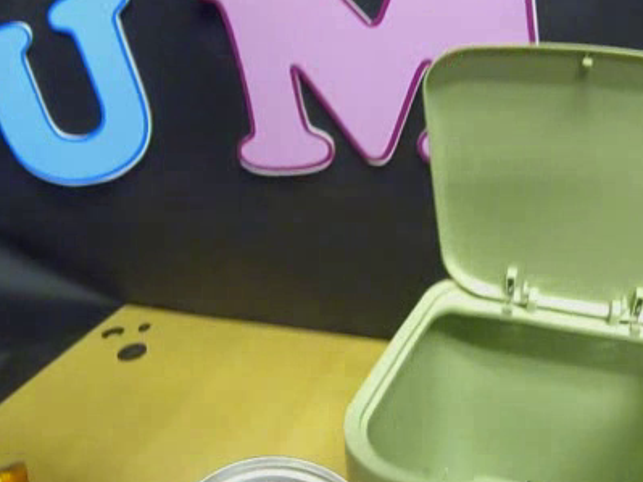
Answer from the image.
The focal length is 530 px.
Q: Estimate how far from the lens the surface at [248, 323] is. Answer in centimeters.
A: approximately 84.6 centimeters
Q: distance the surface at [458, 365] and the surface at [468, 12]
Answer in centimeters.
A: approximately 34.1 centimeters
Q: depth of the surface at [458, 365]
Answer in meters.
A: approximately 0.386 meters
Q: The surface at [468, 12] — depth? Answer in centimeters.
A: approximately 40.5 centimeters
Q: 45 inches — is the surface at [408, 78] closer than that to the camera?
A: yes
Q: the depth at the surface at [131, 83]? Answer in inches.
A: approximately 22.0 inches
